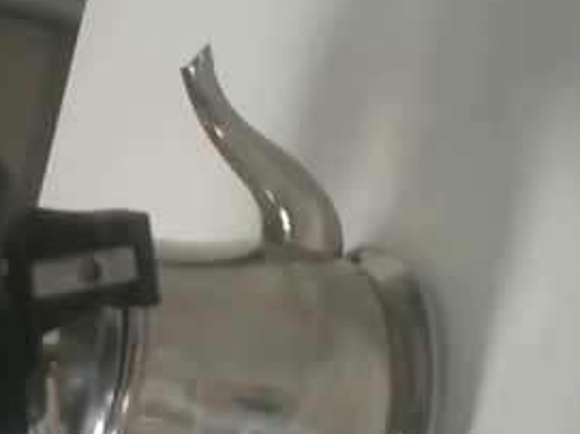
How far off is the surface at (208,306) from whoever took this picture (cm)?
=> 31.1
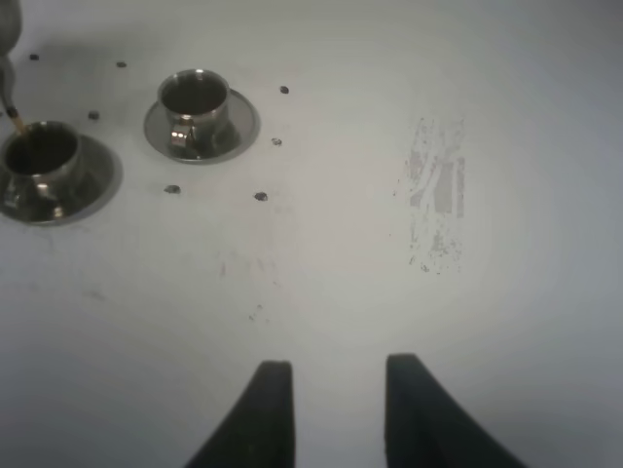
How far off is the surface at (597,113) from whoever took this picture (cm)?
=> 51.5
